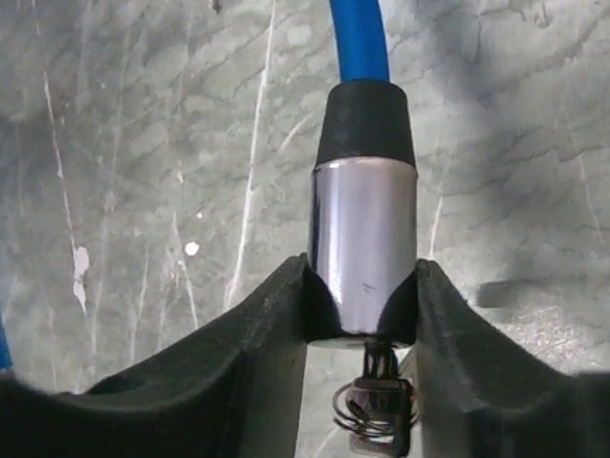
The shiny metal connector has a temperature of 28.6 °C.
does the camera sit more than 0.32 metres from the spot at (381,402)
Write 1 for yes and 0 for no.
0

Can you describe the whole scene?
Two dark gripper fingers reach in from the bottom of the photo, on either side of a shiny metal connector. The connector has a black sleeve and a blue cable at its top, and a small dark metal piece with thin wire loops is below it. Behind it all is a worn grey surface with pale scratches and marks.

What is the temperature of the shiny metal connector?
28.6 °C

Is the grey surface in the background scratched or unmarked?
Scratched

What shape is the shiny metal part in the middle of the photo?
It is roughly a cylinder.

What depth does the camera see the spot at (147,47) at? A rough figure will do.
The depth is 0.25 metres.

